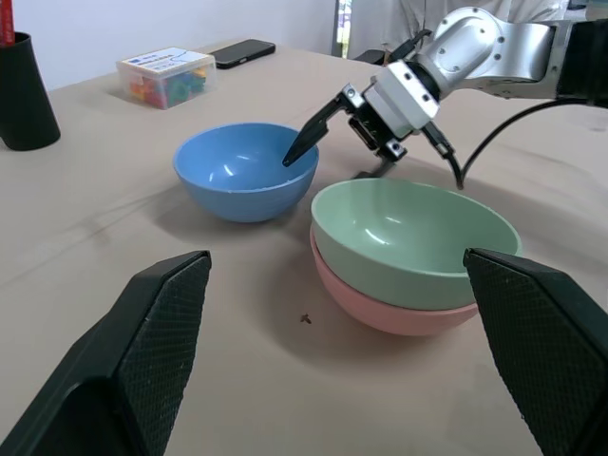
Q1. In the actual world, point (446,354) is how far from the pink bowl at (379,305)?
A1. 67 mm

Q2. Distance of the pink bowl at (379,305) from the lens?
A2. 220 mm

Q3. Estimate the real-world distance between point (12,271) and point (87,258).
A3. 61 mm

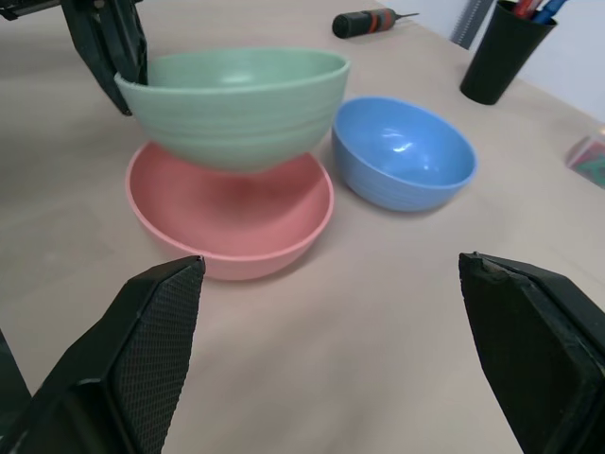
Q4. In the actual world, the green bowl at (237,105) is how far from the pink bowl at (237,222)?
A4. 122 mm

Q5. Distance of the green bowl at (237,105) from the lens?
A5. 184 mm

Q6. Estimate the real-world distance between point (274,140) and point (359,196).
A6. 161 mm

